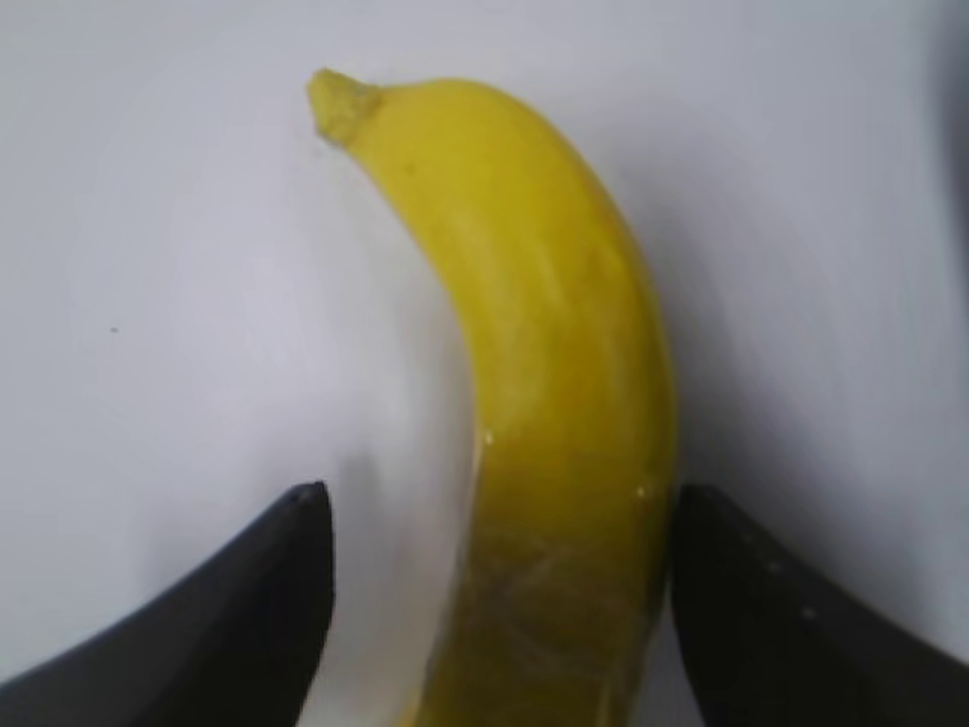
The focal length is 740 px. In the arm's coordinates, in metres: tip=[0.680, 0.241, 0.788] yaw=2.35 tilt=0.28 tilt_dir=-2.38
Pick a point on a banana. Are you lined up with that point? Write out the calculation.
Banana: pixel (551, 438)
Where the gripper would land: (502, 543)
Offset right in the image ≈ 0.007 m
Offset up in the image ≈ 0.020 m
Image right, in the arm's axes = (cos(yaw), sin(yaw)) = (cos(2.35), sin(2.35)) = (-0.703, 0.711)
Image up, in the arm's axes = (-sin(yaw), cos(yaw)) = (-0.711, -0.703)
Move = offset right · image right + offset up · image up = 0.007 · (-0.703, 0.711) + 0.020 · (-0.711, -0.703) = (-0.019, -0.009) m
New position = tip + move = (0.680, 0.241) + (-0.019, -0.009) = (0.661, 0.232) m
Length of the move = √((-0.019)² + (-0.009)²) = 0.021 m
Lined up (within 0.02 m)? 0.021 ≥ 0.02, so no
